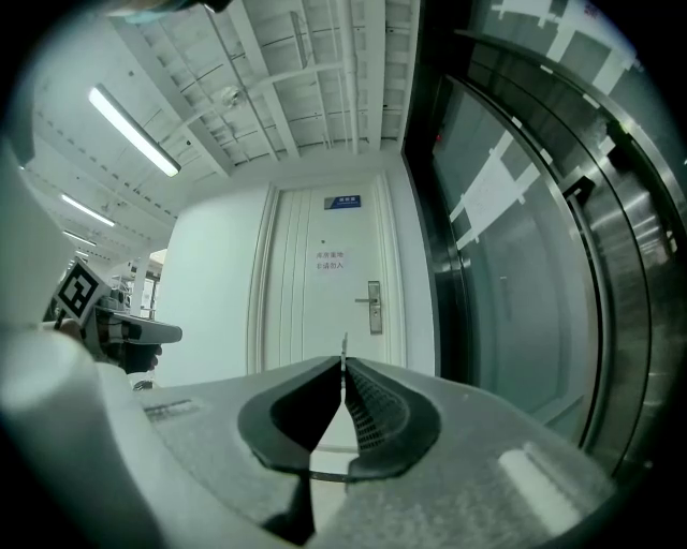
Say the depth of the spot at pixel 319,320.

around 40 inches

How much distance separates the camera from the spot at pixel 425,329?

around 35 inches

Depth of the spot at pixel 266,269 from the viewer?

around 44 inches

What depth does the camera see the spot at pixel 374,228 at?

around 44 inches

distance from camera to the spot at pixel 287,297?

around 42 inches

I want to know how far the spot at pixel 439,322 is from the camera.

around 32 inches

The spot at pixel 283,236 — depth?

around 47 inches

